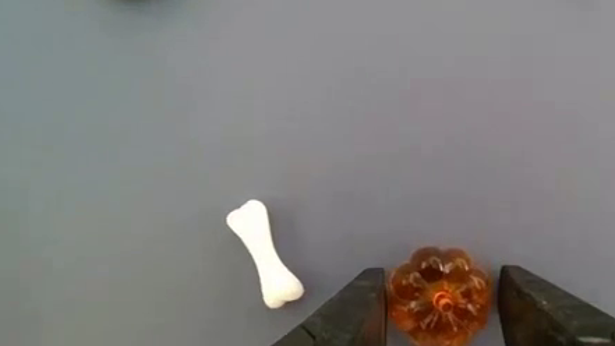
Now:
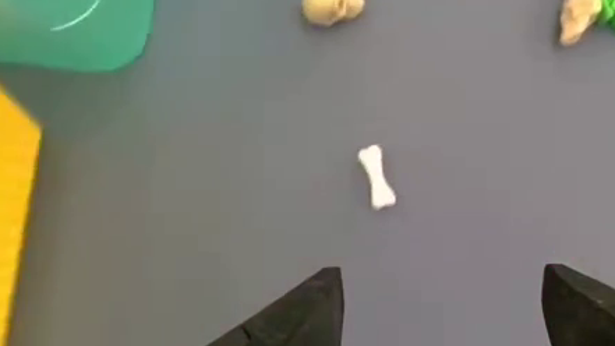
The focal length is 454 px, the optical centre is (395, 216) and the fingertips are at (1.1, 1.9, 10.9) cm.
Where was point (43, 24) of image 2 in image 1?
out of view
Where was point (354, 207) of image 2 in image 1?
[236, 308]
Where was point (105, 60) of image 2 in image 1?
out of view
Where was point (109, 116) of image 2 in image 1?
out of view
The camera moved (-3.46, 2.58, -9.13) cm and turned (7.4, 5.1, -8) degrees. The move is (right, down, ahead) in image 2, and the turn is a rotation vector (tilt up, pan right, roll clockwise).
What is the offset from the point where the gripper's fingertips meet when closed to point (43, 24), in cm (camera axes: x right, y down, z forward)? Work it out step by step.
Same point in image 1: out of view, so can't triangulate
Estimated depth: about 13.3 cm
Right of the camera = (x - centre x) * depth / focal length = (43 - 395) * 13.3 / 454 = -10.3 cm
Down from the camera = (y - centre y) * depth / focal length = (24 - 216) * 13.3 / 454 = -5.6 cm
From the fingertips = (right, down, depth) - fingertips = (-10.3, -5.6, 13.3) - (1.1, 1.9, 10.9) = (-11.4, -7.5, 2.4) cm
Is that point where the fingertips would close? no
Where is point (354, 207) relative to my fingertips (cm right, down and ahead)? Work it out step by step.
Same point in image 1: (236, 308)
Lens distortion: small
Without the rotation = (236, 308) rotated by (-7.4, -5.1, 8) degrees = (166, 348)
Shift in x = 166 - 354 = -188 px
Pixels from centre = 166 - 395 = -229 px
Depth = (focal length * move right - pixels from centre * move ahead) / shift = (454 * (-3.46) - (-229) * (-9.13)) / (-188) = (-1570.84 - 2090.77) / (-188) = -3661.61 / (-188) = 19.5 cm
Right of the camera = (x - centre x) * depth / focal length = (354 - 395) * 19.5 / 454 = -1.8 cm
Down from the camera = (y - centre y) * depth / focal length = (207 - 216) * 19.5 / 454 = -0.4 cm
From the fingertips = (right, down, depth) - fingertips = (-1.8, -0.4, 19.5) - (1.1, 1.9, 10.9) = (-2.9, -2.3, 8.6) cm
Is that point where the fingertips would close? no
